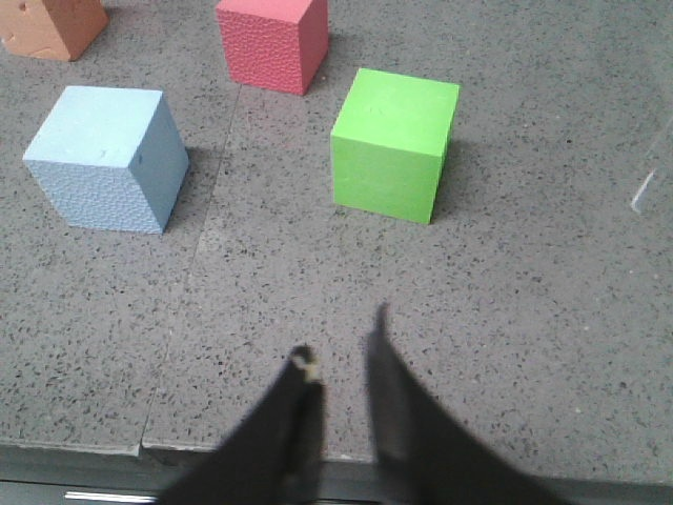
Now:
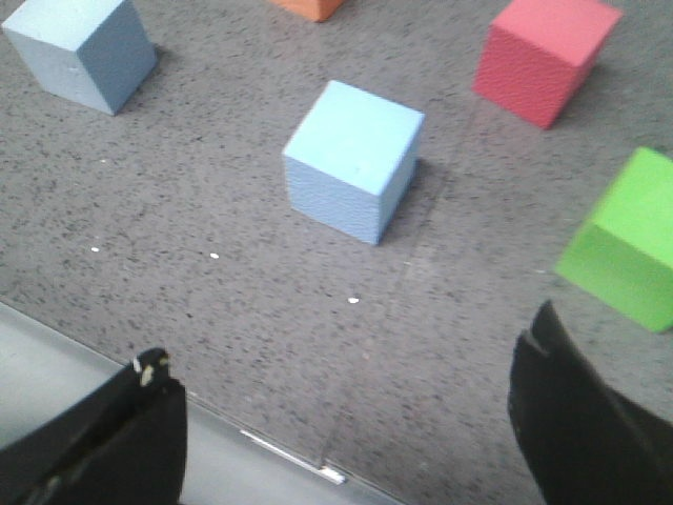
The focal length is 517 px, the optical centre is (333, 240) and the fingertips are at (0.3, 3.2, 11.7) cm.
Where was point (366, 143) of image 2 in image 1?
[109, 127]
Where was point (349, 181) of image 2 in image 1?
[97, 163]
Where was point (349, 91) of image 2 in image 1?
[86, 89]
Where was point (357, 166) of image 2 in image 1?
[102, 149]
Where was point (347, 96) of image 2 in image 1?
[84, 93]
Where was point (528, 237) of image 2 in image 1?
[306, 183]
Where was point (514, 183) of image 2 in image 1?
[285, 144]
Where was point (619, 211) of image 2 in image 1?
[350, 120]
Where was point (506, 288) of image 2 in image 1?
[295, 230]
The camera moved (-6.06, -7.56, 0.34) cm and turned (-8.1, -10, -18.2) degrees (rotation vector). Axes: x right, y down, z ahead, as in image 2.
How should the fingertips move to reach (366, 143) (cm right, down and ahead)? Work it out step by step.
Match in image 1: (109, 127)
Lens distortion: small
With the camera's turn undone = (109, 127) rotated by (8.1, 10, 18.2) degrees = (257, 5)
Parallax in y = 5 - 143 = -138 px
Pixels from centre = 5 - 240 = -235 px
Depth = (focal length × move down - pixels from centre × move ahead) / parallax = (517 × (-7.56) - (-235) × 0.34) / (-138) = (-3908.52 - (-79.9)) / (-138) = -3828.62 / (-138) = 27.7 cm
Right of the camera = (x - centre x) × depth / focal length = (366 - 333) × 27.7 / 517 = 1.8 cm
Down from the camera = (y - centre y) × depth / focal length = (143 - 240) × 27.7 / 517 = -5.2 cm
Offset = (right, down, depth) - fingertips = (1.8, -5.2, 27.7) - (0.3, 3.2, 11.7) = (1.5, -8.4, 16.0) cm
Between the fingers? no
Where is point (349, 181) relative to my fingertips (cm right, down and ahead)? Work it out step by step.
Match in image 1: (97, 163)
Lens distortion: small
With the camera's turn undone = (97, 163) rotated by (8.1, 10, 18.2) degrees = (236, 38)
Parallax in y = 38 - 181 = -143 px
Pixels from centre = 38 - 240 = -202 px
Depth = (focal length × move down - pixels from centre × move ahead) / parallax = (517 × (-7.56) - (-202) × 0.34) / (-143) = (-3908.52 - (-68.68)) / (-143) = -3839.84 / (-143) = 26.9 cm
Right of the camera = (x - centre x) × depth / focal length = (349 - 333) × 26.9 / 517 = 0.8 cm
Down from the camera = (y - centre y) × depth / focal length = (181 - 240) × 26.9 / 517 = -3.1 cm
Offset = (right, down, depth) - fingertips = (0.8, -3.1, 26.9) - (0.3, 3.2, 11.7) = (0.5, -6.3, 15.2) cm
Between the fingers? no
